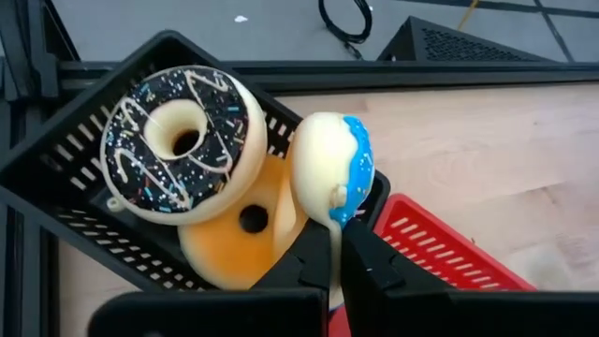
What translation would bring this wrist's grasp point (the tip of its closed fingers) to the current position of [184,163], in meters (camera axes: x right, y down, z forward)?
(-0.064, -0.023, 0.029)

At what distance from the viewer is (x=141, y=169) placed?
0.455 ft

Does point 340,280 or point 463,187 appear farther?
point 463,187

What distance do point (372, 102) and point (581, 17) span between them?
303.2 cm

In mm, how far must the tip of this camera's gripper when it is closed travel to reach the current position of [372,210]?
65

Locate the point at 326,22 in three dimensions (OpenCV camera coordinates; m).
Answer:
(0.119, -0.733, 1.483)

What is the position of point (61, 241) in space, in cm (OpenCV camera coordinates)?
(-13.2, 3.8, 16.4)

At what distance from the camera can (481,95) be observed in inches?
12.12

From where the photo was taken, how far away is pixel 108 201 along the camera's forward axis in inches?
6.78

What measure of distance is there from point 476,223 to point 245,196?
198 mm

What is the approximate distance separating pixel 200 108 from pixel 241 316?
12.9 centimetres

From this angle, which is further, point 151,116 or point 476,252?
point 476,252

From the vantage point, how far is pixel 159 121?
14.9cm

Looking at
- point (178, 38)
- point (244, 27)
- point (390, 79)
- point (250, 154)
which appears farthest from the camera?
point (244, 27)

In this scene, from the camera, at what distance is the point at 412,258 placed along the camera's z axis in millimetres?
201

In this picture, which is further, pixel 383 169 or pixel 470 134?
pixel 470 134

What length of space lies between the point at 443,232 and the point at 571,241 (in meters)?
0.194

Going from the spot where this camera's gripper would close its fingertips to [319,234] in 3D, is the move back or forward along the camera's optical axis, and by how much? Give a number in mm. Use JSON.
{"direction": "back", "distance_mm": 23}

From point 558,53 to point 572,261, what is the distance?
2.435 meters

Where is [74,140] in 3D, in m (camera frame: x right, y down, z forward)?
(-0.113, -0.016, 0.150)

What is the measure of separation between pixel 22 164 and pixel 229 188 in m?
0.089

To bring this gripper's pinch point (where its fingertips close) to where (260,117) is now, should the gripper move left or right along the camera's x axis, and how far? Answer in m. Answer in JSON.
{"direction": "left", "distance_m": 0.031}

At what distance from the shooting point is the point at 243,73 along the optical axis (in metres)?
0.214

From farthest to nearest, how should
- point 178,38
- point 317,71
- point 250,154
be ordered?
point 317,71, point 178,38, point 250,154

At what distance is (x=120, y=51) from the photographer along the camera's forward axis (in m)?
1.135

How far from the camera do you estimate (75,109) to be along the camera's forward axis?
5.61 inches

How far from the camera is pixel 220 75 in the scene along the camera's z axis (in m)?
0.153
